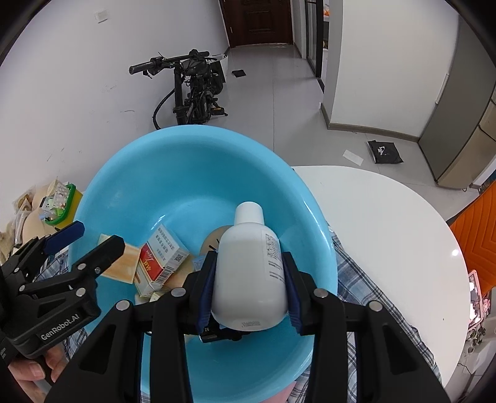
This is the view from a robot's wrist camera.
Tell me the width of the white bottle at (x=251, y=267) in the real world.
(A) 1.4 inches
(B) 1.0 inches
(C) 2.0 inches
A
